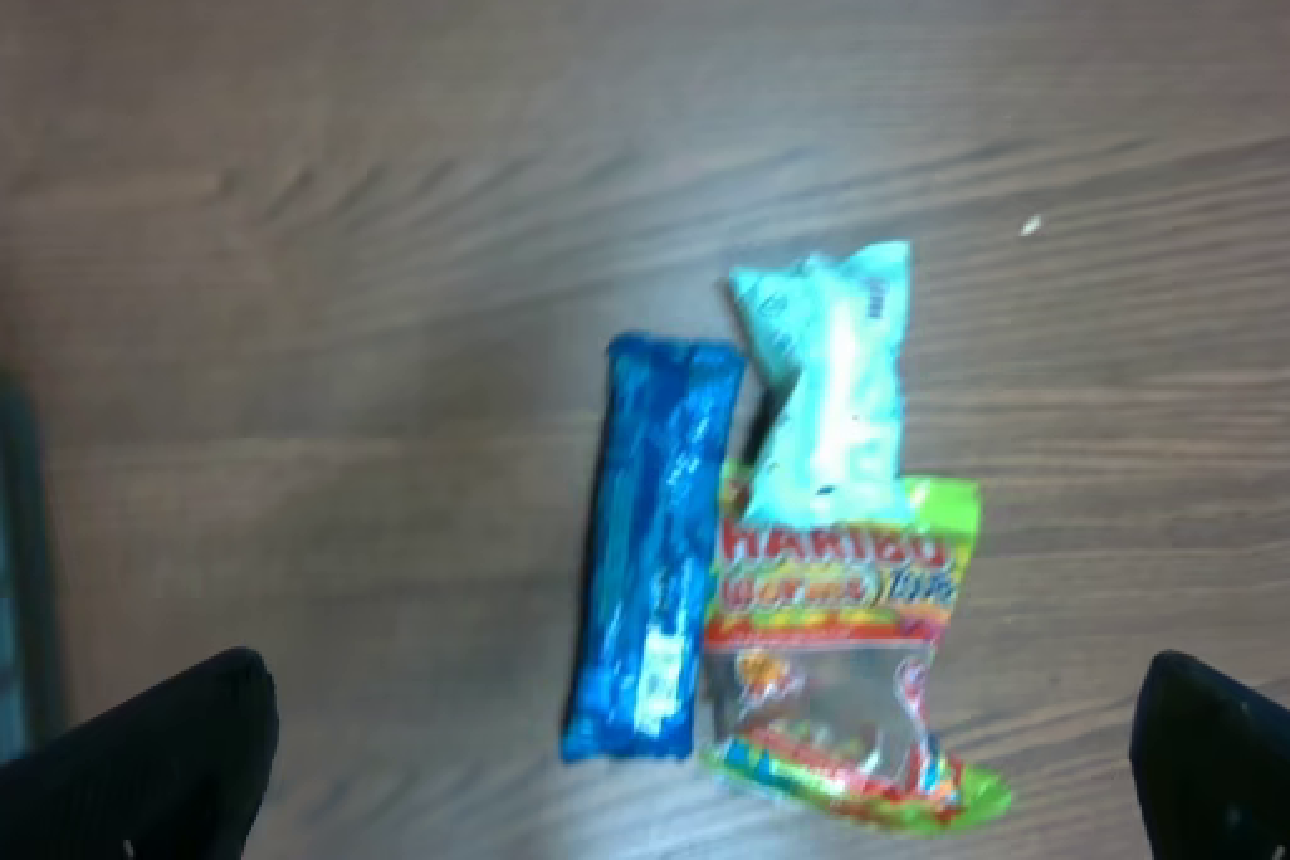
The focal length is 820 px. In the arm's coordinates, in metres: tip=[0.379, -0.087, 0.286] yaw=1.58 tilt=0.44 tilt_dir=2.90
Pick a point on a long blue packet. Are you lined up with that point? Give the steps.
Long blue packet: pixel (675, 378)
Going straight down, the gripper lands at: (619, 467)
Gap right in the image ≈ 0.023 m
Gap up in the image ≈ 0.039 m
Image right, in the arm's axes = (cos(yaw), sin(yaw)) = (cos(1.58), sin(1.58)) = (-0.009, 1.000)
Image up, in the arm's axes = (-sin(yaw), cos(yaw)) = (-1.000, -0.009)
Move = gap right × image right + gap up × image up = 0.023 × (-0.009, 1.000) + 0.039 × (-1.000, -0.009) = (-0.039, 0.023) m
Target = tip + move = (0.379, -0.087) + (-0.039, 0.023) = (0.340, -0.064) m
Length of the move = √((-0.039)² + 0.023²) = 0.045 m
Lined up (within 0.02 m)? 0.045 ≥ 0.02, so no
